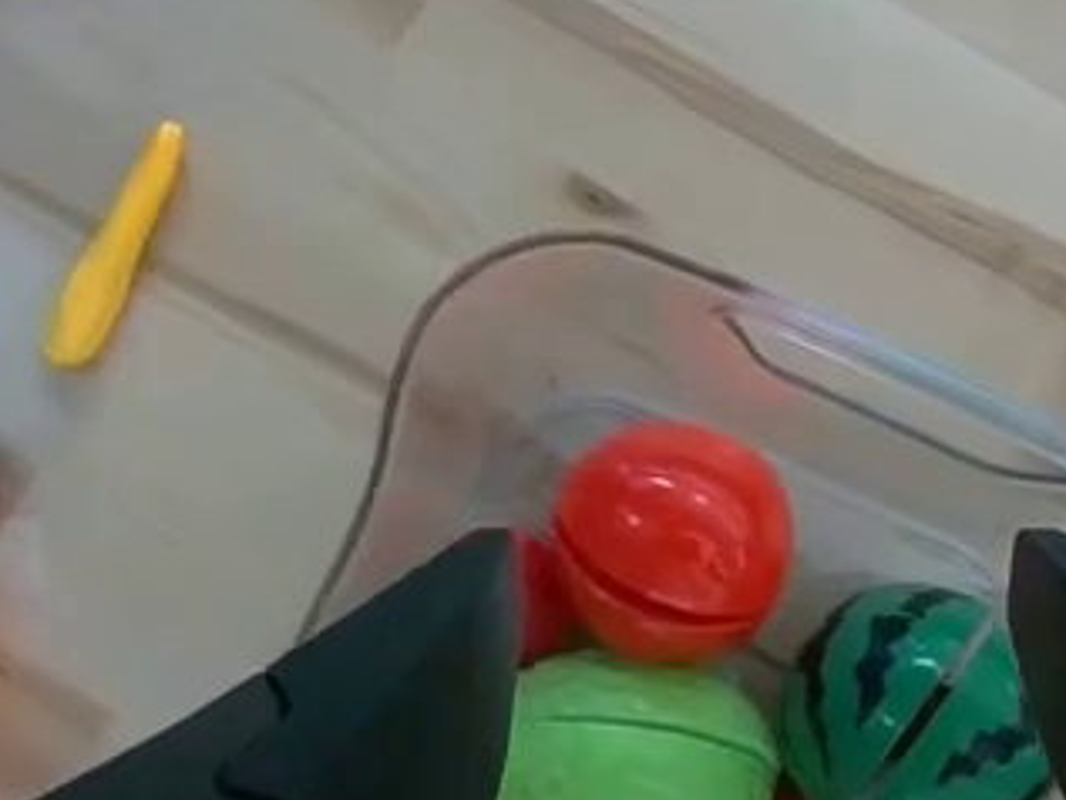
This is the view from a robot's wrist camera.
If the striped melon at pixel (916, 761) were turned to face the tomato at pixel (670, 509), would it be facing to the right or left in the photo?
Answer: left
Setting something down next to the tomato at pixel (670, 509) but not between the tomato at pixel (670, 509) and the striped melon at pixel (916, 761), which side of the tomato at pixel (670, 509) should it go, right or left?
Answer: left
